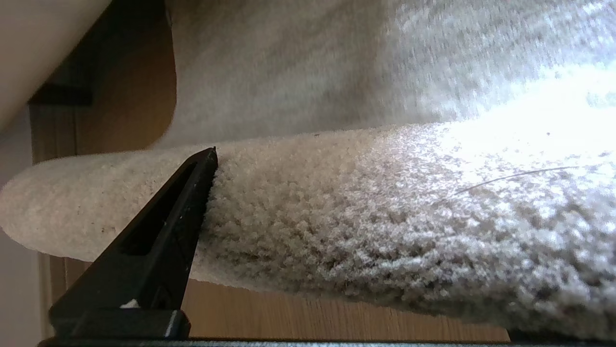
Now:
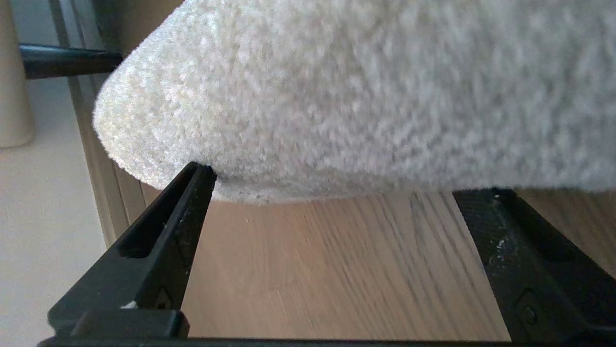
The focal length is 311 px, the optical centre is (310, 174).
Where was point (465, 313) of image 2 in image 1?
out of view
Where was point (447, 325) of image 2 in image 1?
out of view
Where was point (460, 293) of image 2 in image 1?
out of view
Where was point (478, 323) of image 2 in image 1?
out of view
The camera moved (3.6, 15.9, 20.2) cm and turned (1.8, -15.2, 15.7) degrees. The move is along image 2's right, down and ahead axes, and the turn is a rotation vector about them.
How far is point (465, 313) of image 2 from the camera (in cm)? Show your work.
In image 1: out of view, so can't triangulate
Depth by eye ≈ 12.7 cm
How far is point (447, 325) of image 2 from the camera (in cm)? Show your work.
In image 1: out of view, so can't triangulate
Depth by eye ≈ 13.4 cm
